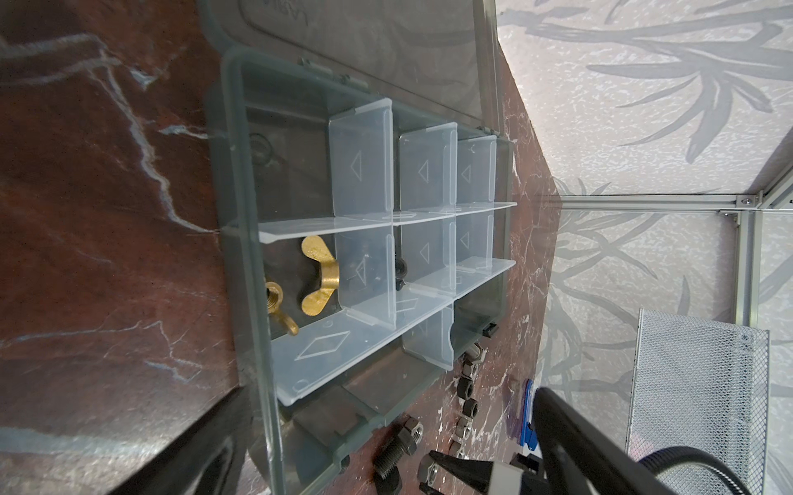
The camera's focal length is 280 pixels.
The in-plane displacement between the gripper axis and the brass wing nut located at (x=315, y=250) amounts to 49mm left and 6mm up.
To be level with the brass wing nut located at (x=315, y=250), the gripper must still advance 97mm.
